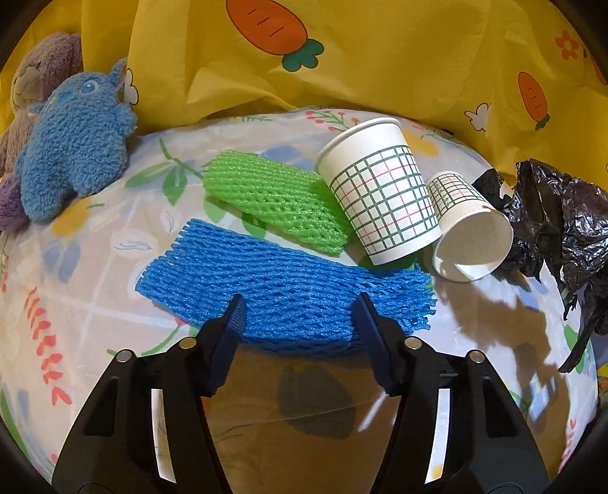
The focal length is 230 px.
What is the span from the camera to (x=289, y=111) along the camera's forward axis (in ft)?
0.99

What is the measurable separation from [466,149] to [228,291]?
1.334 ft

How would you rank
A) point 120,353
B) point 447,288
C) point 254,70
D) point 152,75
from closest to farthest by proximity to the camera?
point 120,353 → point 447,288 → point 152,75 → point 254,70

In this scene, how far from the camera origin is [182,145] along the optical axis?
0.23 m

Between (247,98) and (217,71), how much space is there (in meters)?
0.06

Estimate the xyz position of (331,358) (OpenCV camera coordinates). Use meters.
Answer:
(0.016, 0.063, 0.113)

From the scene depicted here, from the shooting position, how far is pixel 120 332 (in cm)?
10.4

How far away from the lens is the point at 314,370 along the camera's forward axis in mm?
108

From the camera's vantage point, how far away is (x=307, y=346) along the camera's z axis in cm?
11.2

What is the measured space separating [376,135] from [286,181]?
2.91 inches

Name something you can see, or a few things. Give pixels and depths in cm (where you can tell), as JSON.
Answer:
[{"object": "flowered tablecloth", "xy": [95, 304]}, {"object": "tipped cup", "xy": [467, 236], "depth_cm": 12.6}, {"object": "upright checked paper cup", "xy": [380, 190], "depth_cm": 11.8}]

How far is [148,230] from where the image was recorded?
0.517 ft

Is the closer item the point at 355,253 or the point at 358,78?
the point at 355,253

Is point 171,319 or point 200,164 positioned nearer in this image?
point 171,319

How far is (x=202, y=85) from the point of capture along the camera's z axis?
0.21 metres

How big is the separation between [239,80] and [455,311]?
34.8 cm

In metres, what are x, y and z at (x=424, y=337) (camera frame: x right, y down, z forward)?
(0.077, 0.059, 0.121)

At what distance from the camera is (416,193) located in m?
0.12
